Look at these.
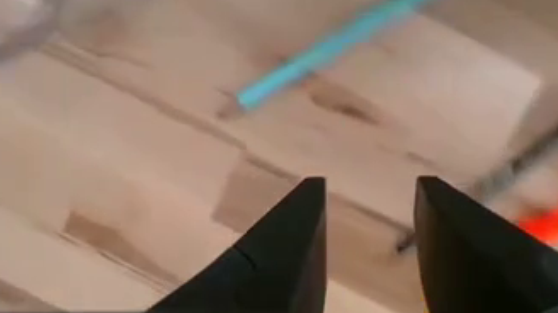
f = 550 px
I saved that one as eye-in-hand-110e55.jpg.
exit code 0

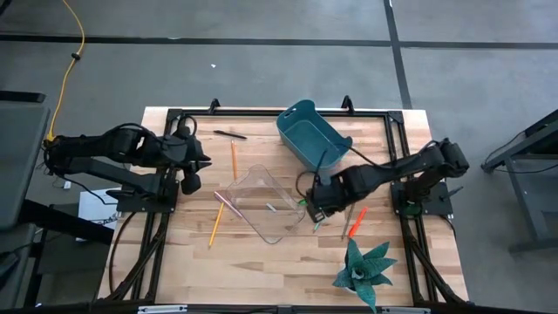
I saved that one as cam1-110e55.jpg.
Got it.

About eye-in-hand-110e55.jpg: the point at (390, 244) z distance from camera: 10.4 inches
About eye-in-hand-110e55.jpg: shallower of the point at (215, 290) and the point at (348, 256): The point at (215, 290)
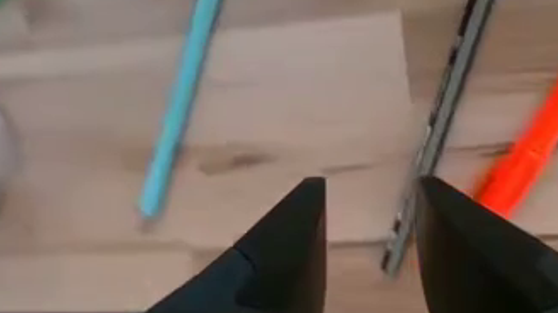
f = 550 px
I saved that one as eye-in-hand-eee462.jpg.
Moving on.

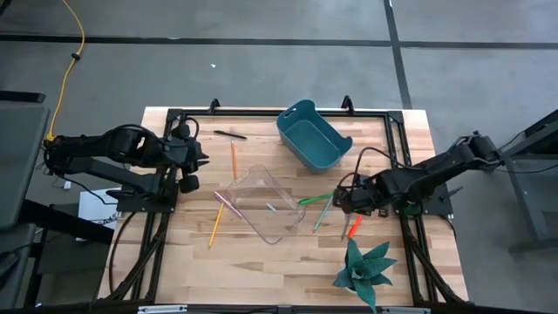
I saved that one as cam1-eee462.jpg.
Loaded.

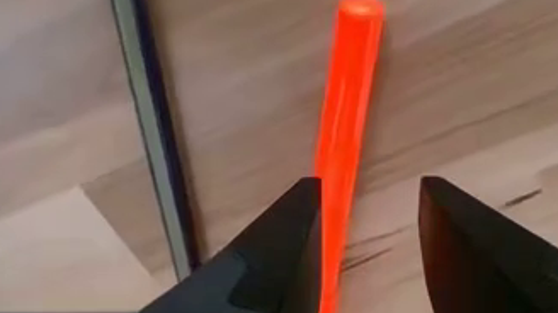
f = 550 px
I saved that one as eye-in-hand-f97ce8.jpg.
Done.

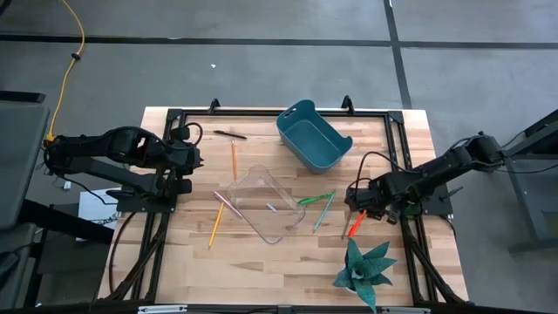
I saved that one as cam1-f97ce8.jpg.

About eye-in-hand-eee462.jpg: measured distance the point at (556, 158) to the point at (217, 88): 5.0 inches
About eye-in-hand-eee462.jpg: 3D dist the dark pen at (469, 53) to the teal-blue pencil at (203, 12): 3.6 inches
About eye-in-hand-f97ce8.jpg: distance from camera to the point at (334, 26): 4.5 inches
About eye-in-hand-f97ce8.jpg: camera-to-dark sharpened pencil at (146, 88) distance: 4.7 inches
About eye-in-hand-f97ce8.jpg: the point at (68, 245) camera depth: 6.0 inches
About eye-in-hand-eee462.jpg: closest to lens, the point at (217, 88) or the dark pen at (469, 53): The dark pen at (469, 53)
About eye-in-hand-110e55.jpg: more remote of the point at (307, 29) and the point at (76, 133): The point at (76, 133)
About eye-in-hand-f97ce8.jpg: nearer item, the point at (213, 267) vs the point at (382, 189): The point at (213, 267)
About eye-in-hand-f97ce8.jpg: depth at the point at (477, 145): 5.0 inches
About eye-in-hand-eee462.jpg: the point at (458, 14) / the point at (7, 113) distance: 7.6 inches
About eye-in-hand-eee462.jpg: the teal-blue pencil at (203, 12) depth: 7.6 inches
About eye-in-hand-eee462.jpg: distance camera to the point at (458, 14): 6.9 inches
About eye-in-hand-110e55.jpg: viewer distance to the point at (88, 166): 10.9 inches
